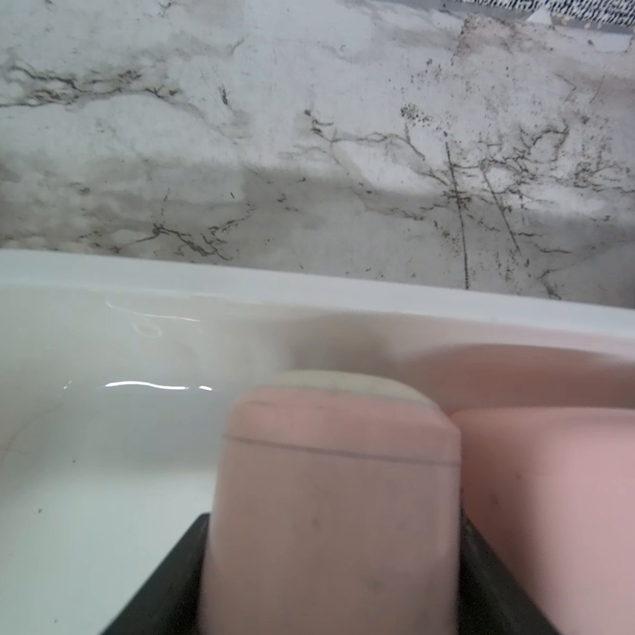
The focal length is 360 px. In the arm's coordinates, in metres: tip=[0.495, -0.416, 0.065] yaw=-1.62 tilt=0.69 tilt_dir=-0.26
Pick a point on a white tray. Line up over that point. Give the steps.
White tray: pixel (3, 480)
Where the gripper would land: (302, 489)
Offset right in the image ≈ -0.105 m
Offset up in the image ≈ 0.007 m
Image right, in the arm's axes = (cos(yaw), sin(yaw)) = (cos(-1.62), sin(-1.62)) = (-0.049, -0.999)
Image up, in the arm's axes = (-sin(yaw), cos(yaw)) = (0.999, -0.049)
Move = offset right * image right + offset up * image up = -0.105 * (-0.049, -0.999) + 0.007 * (0.999, -0.049) = (0.012, 0.105) m
Goal = tip + move = (0.495, -0.416) + (0.012, 0.105) = (0.507, -0.311) m
Distance to move = sqrt(0.012^2 + 0.105^2) = 0.106 m
Lined up to begin with (within 0.02 m)? 0.106 >= 0.02, so no
